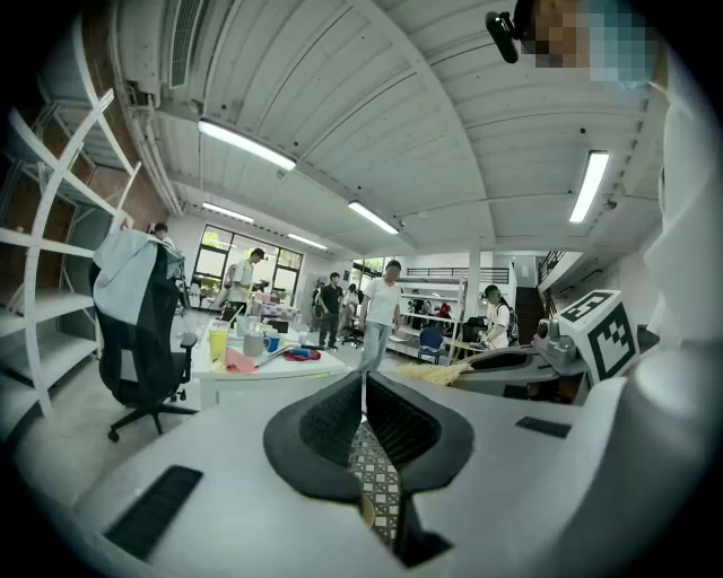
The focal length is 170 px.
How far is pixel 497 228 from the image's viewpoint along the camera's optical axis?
8.890ft

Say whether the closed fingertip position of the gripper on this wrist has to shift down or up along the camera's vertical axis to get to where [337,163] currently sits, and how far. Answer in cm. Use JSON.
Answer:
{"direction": "up", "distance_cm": 179.8}

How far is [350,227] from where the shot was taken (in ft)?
13.323

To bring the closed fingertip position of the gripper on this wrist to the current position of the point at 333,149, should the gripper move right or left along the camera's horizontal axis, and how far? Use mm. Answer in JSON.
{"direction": "left", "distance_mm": 365}

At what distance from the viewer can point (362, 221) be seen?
366.0 centimetres

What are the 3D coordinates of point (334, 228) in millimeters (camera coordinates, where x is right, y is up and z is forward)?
(-698, 1547, 4256)

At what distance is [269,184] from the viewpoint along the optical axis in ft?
8.554

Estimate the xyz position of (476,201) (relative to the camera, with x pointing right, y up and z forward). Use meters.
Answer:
(1.638, 1.243, 2.019)

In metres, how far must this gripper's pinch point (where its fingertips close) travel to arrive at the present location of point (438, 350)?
3.155

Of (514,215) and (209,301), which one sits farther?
(209,301)

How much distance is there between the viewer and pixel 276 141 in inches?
65.68

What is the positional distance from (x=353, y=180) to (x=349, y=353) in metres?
3.179

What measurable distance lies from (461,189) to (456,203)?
31.5 cm

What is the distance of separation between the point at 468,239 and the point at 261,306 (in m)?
4.271

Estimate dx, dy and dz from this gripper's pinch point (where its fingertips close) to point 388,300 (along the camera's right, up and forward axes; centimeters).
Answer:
(30.7, -10.2, 191.6)

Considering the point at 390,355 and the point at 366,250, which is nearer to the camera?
the point at 390,355

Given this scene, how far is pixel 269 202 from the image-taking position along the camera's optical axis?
323.4 cm

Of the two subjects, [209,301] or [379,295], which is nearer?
[379,295]

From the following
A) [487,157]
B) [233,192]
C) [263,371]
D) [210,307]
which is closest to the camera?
[263,371]

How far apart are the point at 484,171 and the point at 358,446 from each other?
274.6 centimetres

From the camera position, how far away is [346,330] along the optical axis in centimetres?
386.0

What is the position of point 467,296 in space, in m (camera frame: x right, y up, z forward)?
(2.217, -0.177, 3.255)

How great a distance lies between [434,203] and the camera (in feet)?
8.437

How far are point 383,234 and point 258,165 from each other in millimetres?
3033

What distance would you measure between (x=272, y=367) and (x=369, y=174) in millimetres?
2576

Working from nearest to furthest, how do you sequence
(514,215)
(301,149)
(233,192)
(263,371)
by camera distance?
(263,371) < (301,149) < (514,215) < (233,192)

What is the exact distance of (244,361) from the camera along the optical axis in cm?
50.8
